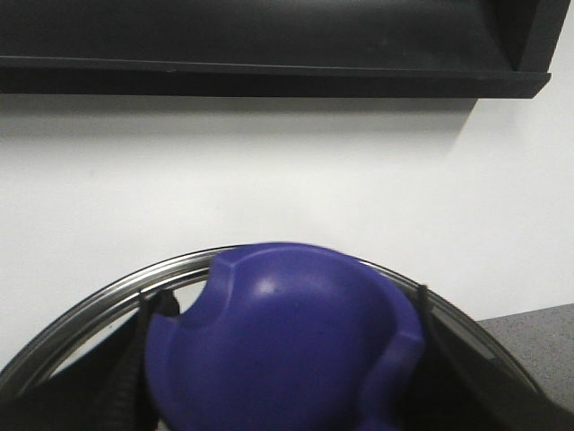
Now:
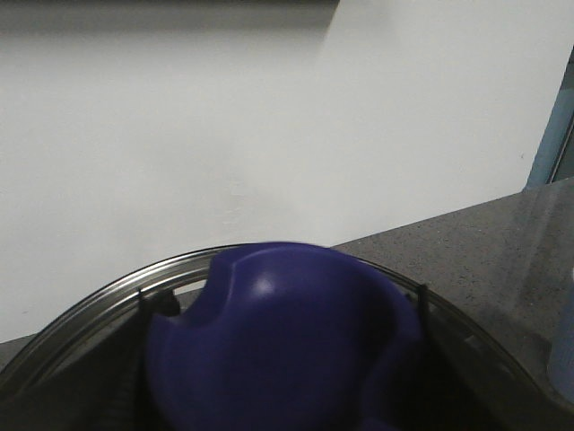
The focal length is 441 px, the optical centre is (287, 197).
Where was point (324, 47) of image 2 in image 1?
[454, 148]
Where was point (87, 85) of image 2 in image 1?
[263, 176]
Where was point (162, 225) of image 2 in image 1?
hidden
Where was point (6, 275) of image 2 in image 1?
hidden
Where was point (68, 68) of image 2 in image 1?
[252, 163]
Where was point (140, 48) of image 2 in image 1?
[306, 148]
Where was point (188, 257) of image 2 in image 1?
moved
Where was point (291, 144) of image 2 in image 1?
[416, 229]
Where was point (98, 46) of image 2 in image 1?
[276, 147]
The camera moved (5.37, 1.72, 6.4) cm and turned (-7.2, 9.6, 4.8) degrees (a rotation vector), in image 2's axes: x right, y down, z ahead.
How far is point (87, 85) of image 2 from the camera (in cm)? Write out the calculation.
Match in image 1: (263, 176)
Lens distortion: small
With the camera's turn undone = (263, 176) rotated by (7.2, -9.6, -4.8) degrees = (182, 124)
Parallax in x = 182 - 87 = 95 px
Pixels from centre = 182 - 287 = -105 px
Depth = (focal length * move right - pixels from centre * move ahead) / parallax = (441 * 5.37 - (-105) * 6.4) / 95 = (2368.17 - (-672)) / 95 = 3040.17 / 95 = 32.0 cm
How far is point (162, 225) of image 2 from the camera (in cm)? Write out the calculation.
Match in image 1: hidden, so can't triangulate
Estimated depth: about 41.1 cm
